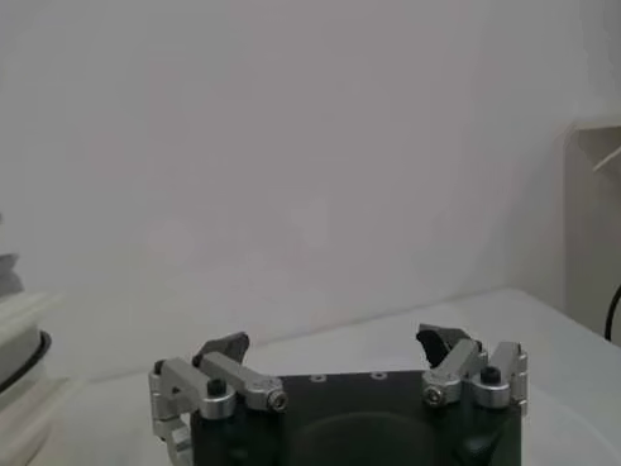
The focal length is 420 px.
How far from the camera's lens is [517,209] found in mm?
570

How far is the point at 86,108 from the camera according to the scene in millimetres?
528

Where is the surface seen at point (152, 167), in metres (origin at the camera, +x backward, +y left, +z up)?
(-0.543, 0.206, 0.085)

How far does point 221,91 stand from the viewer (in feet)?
1.731

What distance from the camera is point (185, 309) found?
590 millimetres

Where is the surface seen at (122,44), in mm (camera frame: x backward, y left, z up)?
(-514, 232, 231)

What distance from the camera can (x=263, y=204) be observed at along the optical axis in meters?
0.557

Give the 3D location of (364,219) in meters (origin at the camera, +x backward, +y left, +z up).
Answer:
(-0.567, -0.074, 0.018)

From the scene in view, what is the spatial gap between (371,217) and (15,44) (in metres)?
0.494

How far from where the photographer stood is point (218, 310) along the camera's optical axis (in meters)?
0.592

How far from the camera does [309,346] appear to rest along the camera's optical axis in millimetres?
563

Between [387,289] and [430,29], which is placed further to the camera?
[387,289]

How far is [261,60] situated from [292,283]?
29.4cm

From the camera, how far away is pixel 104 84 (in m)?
0.522

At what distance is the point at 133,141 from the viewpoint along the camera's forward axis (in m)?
0.536

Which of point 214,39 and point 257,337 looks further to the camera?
point 257,337

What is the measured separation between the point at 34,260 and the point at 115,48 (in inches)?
11.81

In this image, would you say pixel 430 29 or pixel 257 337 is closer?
pixel 430 29

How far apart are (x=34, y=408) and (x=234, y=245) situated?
33.1 centimetres

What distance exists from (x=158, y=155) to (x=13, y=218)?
8.45 inches

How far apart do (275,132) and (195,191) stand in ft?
0.428
